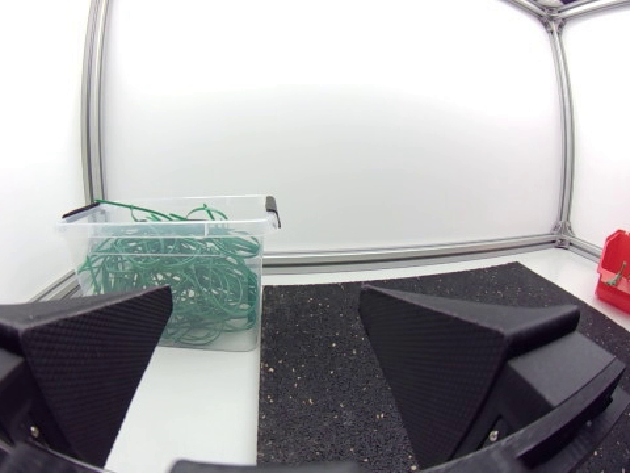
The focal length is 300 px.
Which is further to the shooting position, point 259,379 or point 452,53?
point 452,53

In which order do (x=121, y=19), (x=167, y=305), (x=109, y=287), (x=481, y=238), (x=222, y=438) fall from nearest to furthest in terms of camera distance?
(x=167, y=305) → (x=222, y=438) → (x=109, y=287) → (x=121, y=19) → (x=481, y=238)

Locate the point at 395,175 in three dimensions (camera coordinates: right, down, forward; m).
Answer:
(0.184, -0.133, 0.642)

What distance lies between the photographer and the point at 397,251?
2.129ft

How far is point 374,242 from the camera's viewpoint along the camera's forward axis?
677 millimetres

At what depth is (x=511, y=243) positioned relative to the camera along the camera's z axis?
708 millimetres

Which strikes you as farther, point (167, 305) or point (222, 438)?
point (222, 438)

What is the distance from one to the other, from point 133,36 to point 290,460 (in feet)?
2.564

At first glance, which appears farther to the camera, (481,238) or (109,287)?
(481,238)

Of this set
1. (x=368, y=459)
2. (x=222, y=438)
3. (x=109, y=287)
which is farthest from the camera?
(x=109, y=287)

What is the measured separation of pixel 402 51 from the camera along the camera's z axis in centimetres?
56.7

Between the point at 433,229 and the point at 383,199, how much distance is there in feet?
0.524

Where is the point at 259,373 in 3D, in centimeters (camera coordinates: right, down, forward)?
(-5.6, 15.3, 30.1)

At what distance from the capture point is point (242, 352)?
0.351 metres

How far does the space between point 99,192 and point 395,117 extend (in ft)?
2.206

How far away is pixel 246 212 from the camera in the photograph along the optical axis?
451 mm

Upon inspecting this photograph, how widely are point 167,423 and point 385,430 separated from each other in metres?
0.203

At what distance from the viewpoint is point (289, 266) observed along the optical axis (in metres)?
0.614

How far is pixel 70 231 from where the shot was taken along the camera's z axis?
0.856ft

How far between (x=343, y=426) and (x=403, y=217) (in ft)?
1.700

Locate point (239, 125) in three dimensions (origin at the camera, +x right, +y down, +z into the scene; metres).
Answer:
(-0.149, -0.226, 0.561)

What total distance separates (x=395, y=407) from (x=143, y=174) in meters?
0.618

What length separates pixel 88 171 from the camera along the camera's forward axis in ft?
1.585
